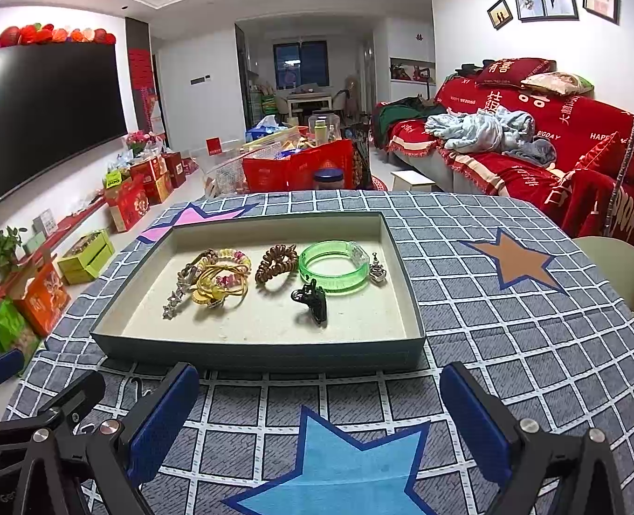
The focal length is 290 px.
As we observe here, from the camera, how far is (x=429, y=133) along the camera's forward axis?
167.5 cm

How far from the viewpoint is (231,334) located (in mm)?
237

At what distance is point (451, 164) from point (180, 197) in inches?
88.04

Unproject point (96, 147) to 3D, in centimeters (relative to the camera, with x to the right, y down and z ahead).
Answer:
(-198.3, -105.7, 188.8)

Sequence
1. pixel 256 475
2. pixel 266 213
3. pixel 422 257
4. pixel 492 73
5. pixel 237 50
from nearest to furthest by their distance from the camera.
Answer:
pixel 256 475 → pixel 422 257 → pixel 266 213 → pixel 492 73 → pixel 237 50

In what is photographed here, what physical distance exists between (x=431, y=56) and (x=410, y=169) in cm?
300.1

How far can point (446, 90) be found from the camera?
2.39 metres

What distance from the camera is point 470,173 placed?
1.25m

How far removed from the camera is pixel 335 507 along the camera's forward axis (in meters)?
0.12

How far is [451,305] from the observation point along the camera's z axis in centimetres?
25.4

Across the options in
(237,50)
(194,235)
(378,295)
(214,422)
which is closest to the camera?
(214,422)

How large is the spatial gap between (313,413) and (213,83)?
16.560 feet

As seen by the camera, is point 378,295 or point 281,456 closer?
point 281,456

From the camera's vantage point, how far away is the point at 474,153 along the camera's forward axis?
4.206ft

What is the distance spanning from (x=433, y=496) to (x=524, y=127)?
1.90 m

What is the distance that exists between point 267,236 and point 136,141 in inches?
121.53

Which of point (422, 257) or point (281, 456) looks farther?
point (422, 257)

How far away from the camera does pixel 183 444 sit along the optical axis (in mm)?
151

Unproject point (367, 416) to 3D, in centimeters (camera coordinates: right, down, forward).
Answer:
(3.4, 10.6, 16.9)

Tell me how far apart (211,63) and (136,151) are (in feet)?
8.08

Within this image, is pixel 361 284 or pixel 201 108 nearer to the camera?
pixel 361 284

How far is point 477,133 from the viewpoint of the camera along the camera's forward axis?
1.24m

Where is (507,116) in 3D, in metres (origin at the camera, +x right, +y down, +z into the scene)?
(1.186, -0.923, 1.356)
